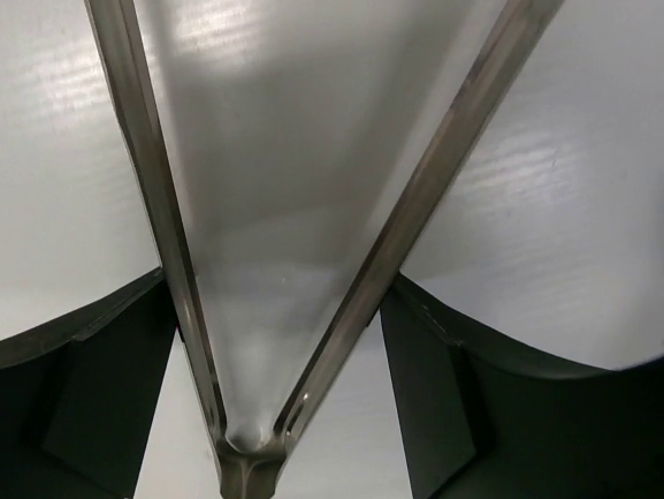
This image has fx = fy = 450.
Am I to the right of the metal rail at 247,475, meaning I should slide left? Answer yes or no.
Yes.
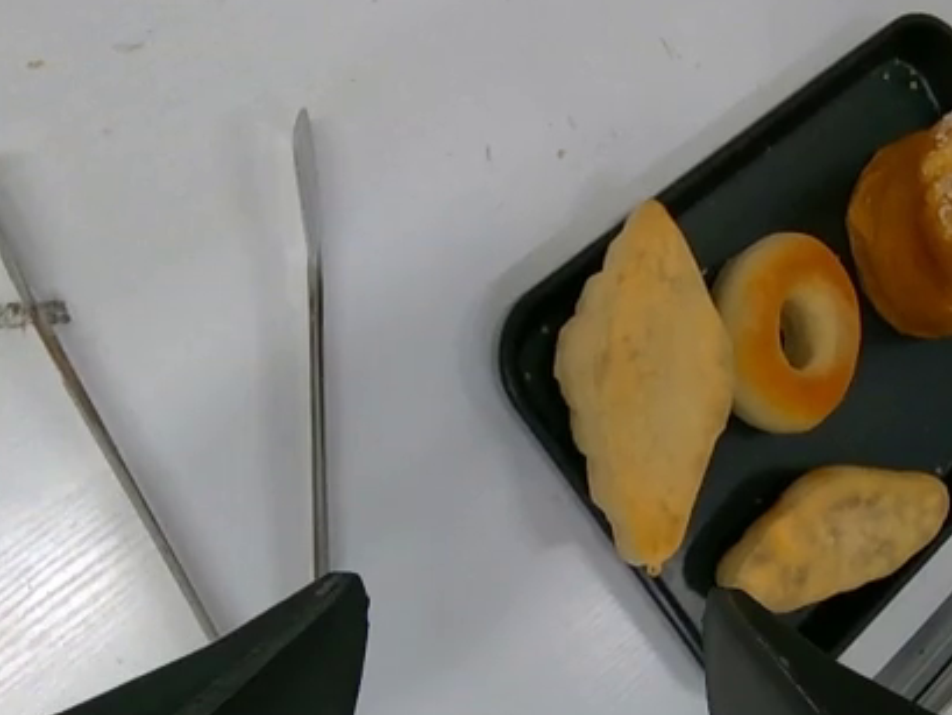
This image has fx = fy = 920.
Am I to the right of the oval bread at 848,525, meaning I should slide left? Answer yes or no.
No.
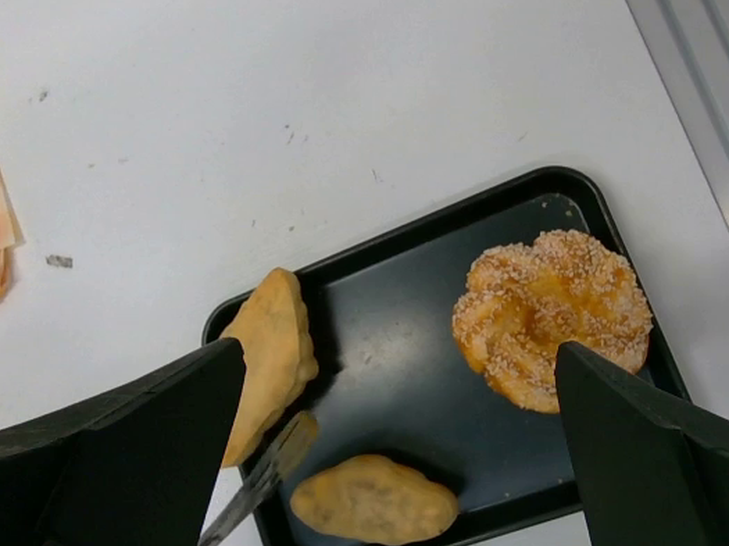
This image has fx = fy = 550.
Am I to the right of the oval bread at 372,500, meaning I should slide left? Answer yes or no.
Yes.
